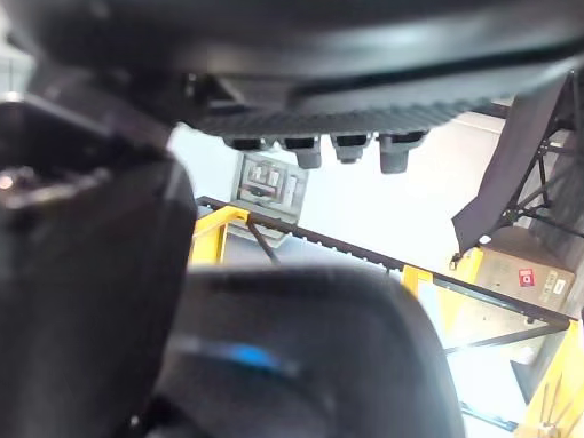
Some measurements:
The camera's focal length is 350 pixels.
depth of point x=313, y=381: 8.0 cm
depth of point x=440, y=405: 8.0 cm
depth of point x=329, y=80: 5.5 cm
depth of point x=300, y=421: 7.7 cm
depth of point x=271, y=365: 8.1 cm
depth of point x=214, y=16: 4.5 cm
